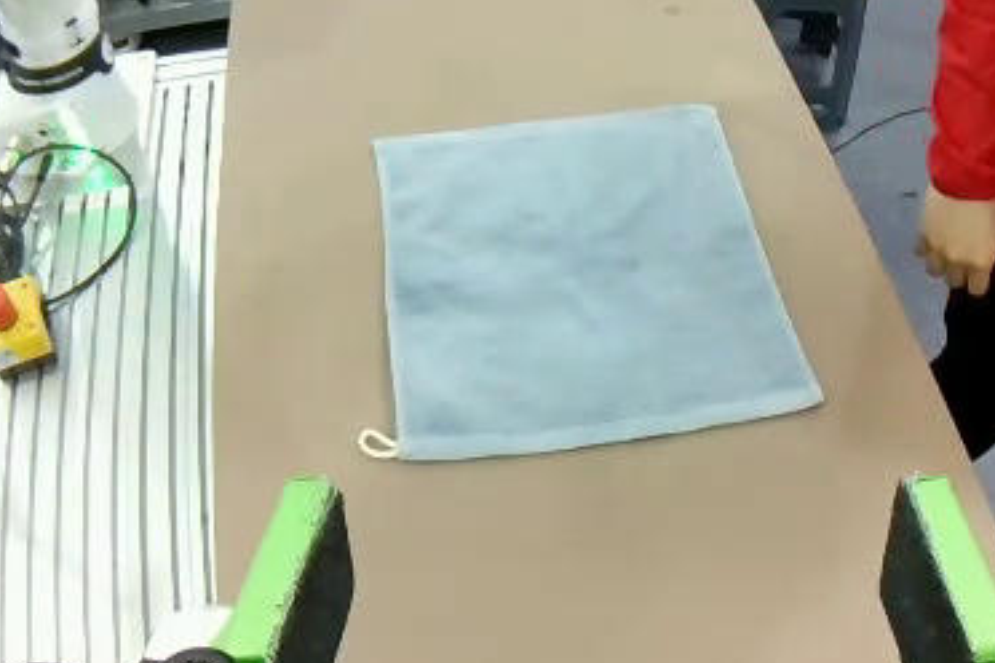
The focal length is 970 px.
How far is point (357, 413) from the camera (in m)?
0.739
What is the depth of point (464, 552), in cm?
67.8
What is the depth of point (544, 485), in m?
0.715
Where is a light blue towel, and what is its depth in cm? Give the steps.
Pixel: (584, 279)
Endpoints: (386, 305), (766, 262)
Span in pixels = sqrt((766 - 386)^2 + (305 - 262)^2) = 382 px
Physical span: about 33.4 cm
Depth = focal length * physical span / span in pixels = 970 * 33.4 / 382 = 84.8 cm
